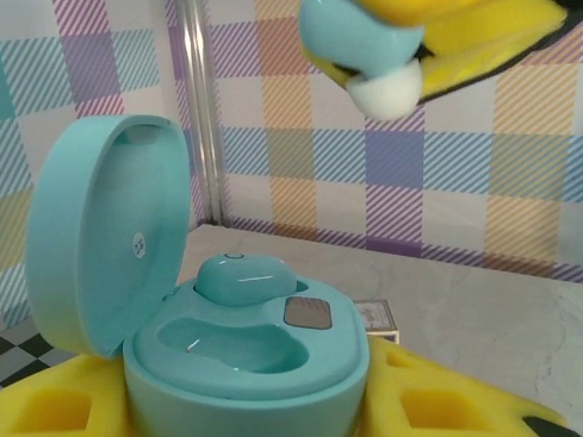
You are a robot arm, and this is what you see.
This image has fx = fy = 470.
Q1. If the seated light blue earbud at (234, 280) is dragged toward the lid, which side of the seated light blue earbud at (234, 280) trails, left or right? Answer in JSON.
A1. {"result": "right"}

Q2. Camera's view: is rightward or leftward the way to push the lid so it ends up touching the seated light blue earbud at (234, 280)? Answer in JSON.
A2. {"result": "rightward"}

